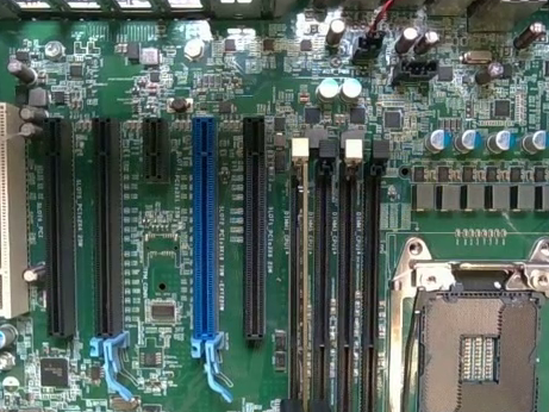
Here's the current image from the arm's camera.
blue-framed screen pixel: can't see any blue-framed screen
Euclidean distance point (546,13) to the motherboard at pixel (166,292): 0.199 m
depth reading for point (482,179): 0.200 m
